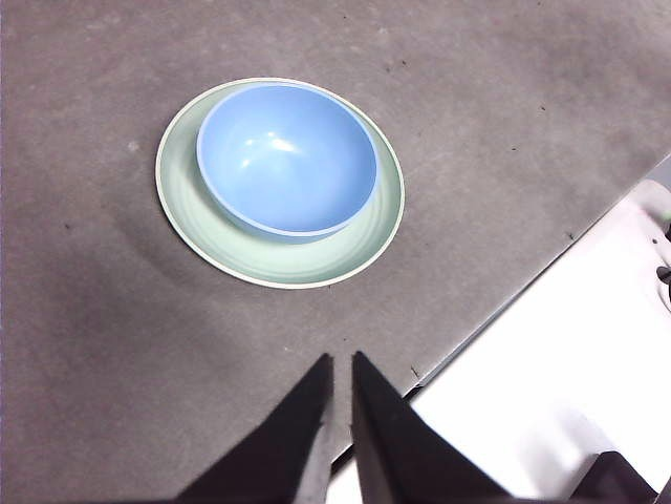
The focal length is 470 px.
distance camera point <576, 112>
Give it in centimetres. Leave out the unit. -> 54.6
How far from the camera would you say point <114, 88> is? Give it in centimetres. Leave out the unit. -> 41.1
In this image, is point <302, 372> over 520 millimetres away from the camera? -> no
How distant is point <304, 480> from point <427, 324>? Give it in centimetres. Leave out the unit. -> 31.4
